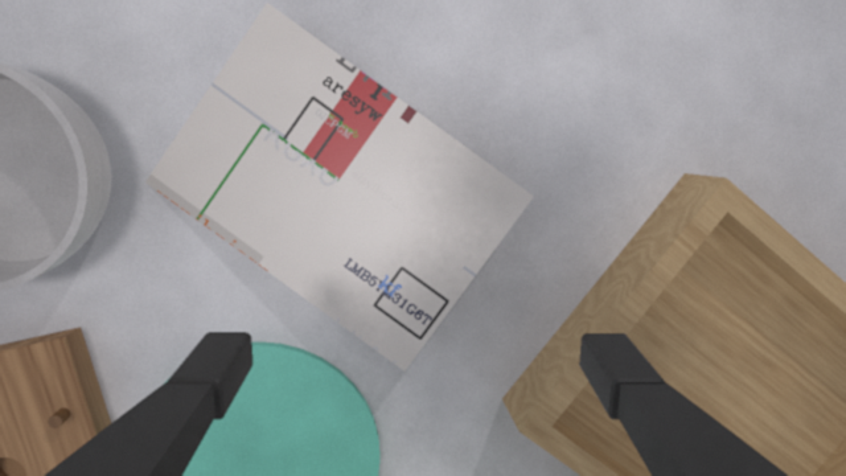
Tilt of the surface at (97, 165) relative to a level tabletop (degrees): 86
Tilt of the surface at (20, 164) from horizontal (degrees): 0
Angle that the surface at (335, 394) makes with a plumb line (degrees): 90
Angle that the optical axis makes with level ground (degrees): 79
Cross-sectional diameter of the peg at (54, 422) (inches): 0.2
